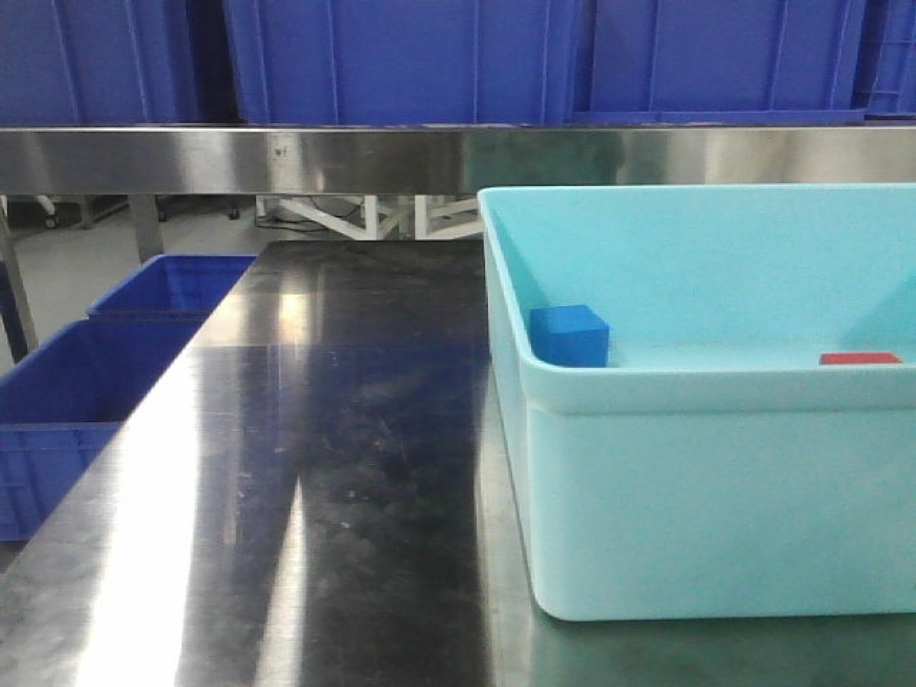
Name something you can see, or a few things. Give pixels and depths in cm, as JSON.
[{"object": "blue crate", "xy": [294, 63], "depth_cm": 68.1}, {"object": "blue crate", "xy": [63, 62], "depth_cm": 65.7}, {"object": "stainless steel shelf rail", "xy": [193, 161], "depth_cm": 63.3}, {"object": "blue crate", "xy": [633, 62], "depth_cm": 78.3}]
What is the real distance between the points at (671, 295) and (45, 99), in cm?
61.2
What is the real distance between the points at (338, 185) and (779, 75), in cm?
52.4
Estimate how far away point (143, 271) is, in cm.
138.0
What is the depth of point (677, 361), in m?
0.428
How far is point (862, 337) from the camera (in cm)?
44.7
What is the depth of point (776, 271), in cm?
43.2
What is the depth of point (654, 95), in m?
0.798
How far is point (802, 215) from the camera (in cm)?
42.0
